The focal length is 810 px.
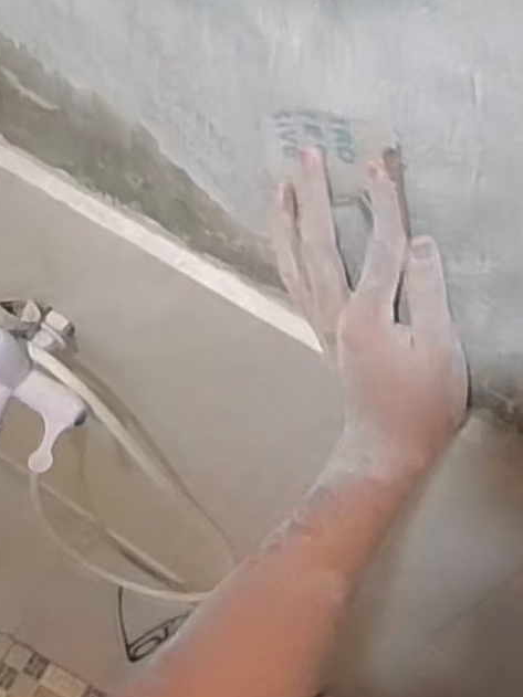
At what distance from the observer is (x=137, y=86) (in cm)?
48.6

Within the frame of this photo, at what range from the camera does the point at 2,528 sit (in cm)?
160.7

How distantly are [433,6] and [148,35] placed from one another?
0.173 metres

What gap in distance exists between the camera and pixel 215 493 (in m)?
0.981

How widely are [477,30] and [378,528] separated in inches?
10.17

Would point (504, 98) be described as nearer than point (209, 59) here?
Yes

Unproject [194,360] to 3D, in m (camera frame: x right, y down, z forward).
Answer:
(-0.082, 0.016, 0.973)

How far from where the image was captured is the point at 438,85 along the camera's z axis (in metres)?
0.365

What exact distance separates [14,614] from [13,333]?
3.136 ft

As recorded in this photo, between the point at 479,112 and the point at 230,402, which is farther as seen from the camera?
the point at 230,402

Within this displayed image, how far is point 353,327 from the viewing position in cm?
44.8

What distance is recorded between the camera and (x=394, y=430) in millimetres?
460

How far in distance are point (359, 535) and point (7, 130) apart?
1.330ft

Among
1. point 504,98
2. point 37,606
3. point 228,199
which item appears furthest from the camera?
point 37,606

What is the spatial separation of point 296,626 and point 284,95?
0.276m

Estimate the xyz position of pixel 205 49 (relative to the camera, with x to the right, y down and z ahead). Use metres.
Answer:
(-0.030, -0.155, 0.430)

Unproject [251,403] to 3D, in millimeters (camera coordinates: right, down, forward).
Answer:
(-14, 68, 985)

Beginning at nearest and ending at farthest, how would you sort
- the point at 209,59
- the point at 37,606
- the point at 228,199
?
the point at 209,59 → the point at 228,199 → the point at 37,606

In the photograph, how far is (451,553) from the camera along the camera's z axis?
65.7 centimetres

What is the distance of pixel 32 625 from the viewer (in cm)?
152.8

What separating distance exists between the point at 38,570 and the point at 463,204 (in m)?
1.361

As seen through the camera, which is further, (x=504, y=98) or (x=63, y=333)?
(x=63, y=333)

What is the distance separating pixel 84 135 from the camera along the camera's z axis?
55.9 centimetres
